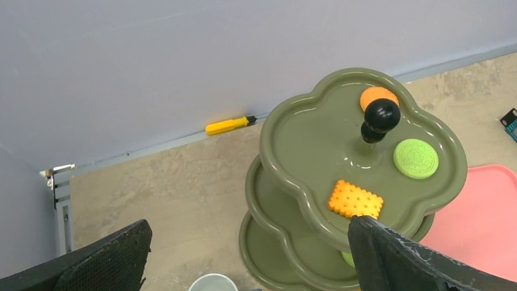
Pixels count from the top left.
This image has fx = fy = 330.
<question>Viewing this photo on a small screen that starts at the top and scrolls down, which of the orange biscuit located at (352, 202) or the green round pastry located at (416, 155) comes into view last?</question>
<answer>the orange biscuit</answer>
<question>With pixel x increasing to the right, is the orange biscuit located at (352, 202)'s x-coordinate minus the image centre's x negative or positive?</question>
<answer>positive</answer>
<question>With pixel columns counted from the left edge, is the centre column minus the green round pastry located at (416, 155)'s column positive or negative?</question>
<answer>negative</answer>
